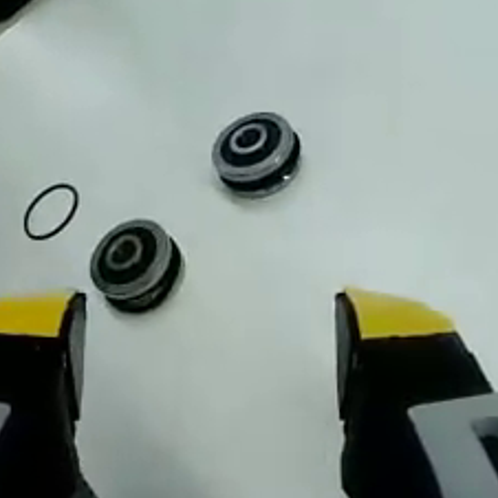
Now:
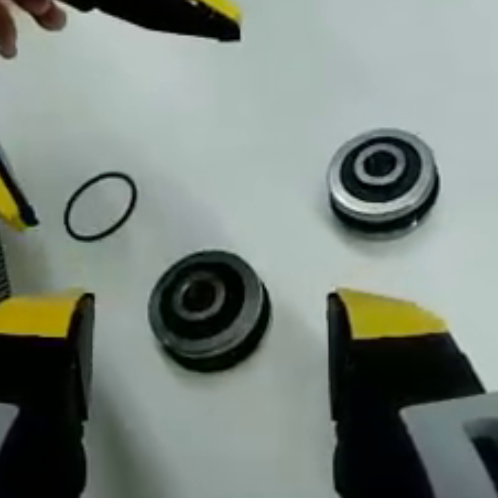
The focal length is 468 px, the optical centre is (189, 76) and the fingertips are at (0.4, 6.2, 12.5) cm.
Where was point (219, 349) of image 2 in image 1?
[141, 288]
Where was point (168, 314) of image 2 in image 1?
[103, 268]
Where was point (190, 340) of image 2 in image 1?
[119, 284]
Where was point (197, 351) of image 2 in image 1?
[125, 292]
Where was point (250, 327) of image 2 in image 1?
[163, 268]
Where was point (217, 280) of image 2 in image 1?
[136, 239]
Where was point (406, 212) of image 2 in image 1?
[274, 171]
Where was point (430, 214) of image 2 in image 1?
[300, 174]
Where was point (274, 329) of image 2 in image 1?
[187, 270]
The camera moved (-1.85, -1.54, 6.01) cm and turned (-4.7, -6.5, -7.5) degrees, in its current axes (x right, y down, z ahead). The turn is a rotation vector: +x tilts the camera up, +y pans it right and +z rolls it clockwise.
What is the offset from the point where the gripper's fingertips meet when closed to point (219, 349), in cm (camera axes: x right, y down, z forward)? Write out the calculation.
In image 1: (141, 288)
Lens distortion: too large to triangulate
Depth by eye ≈ 13.3 cm
Right of the camera ≈ 1.0 cm
Down from the camera ≈ 8.9 cm
Offset = (right, down, depth) − fingertips = (1.0, 8.9, 13.3) − (0.4, 6.2, 12.5) = (0.6, 2.7, 0.8) cm
Between the fingers? no
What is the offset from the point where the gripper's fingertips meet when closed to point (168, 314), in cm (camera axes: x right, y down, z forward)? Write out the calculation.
In image 1: (103, 268)
Lens distortion: significant, but it mostly cancels in the depth
Corrected for the turn = (103, 268) rotated by (4.7, 6.5, 7.5) degrees = (138, 213)
Parallax in y = 213 − 314 = -101 px
Pixels from centre = 213 − 76 = 137 px
Depth = (focal length × move down − pixels from centre × move ahead) ÷ parallax = (468 × (-1.54) − 137 × 6.01) ÷ (-101) = (-720.72 − 823.37) ÷ (-101) = -1544.09 ÷ (-101) = 15.3 cm
Right of the camera ≈ -0.7 cm
Down from the camera ≈ 8.6 cm
Offset = (right, down, depth) − fingertips = (-0.7, 8.6, 15.3) − (0.4, 6.2, 12.5) = (-1.1, 2.4, 2.8) cm
Between the fingers? no
